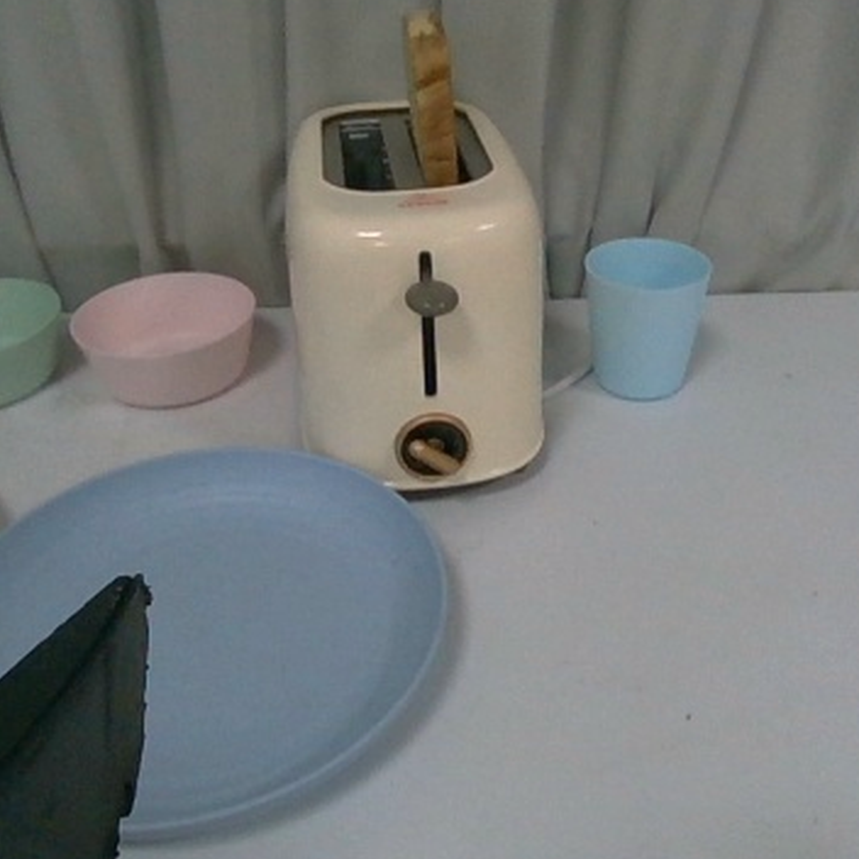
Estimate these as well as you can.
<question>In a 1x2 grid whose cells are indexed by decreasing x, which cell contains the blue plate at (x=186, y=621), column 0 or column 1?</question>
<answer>column 1</answer>
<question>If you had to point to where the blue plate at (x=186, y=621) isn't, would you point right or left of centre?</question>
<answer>right</answer>
